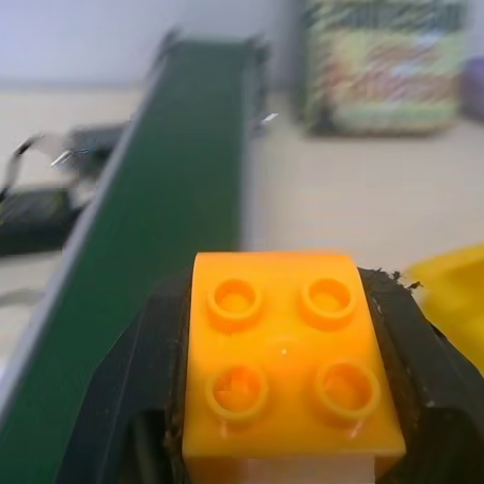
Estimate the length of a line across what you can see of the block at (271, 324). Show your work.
True size ~ 3.8 cm
Opposite edges: (258, 253), (295, 456)
Size in pixels = sqrt((295 - 258)**2 + (456 - 253)**2) = 206 px
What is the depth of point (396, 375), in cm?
6.4
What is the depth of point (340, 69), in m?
0.454
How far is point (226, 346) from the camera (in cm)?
7.0
